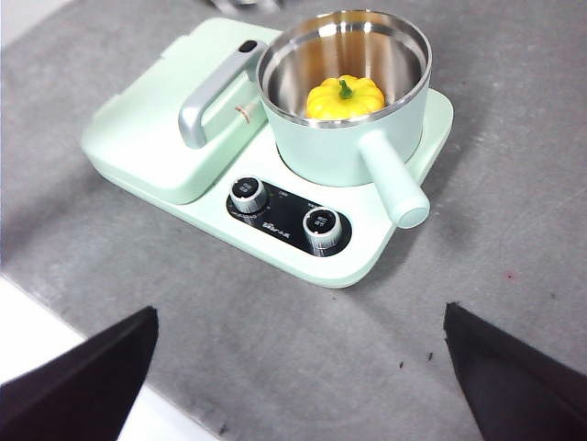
Locate the pumpkin with one point. Not visible? Then just say "missing".
Answer:
(x=346, y=97)
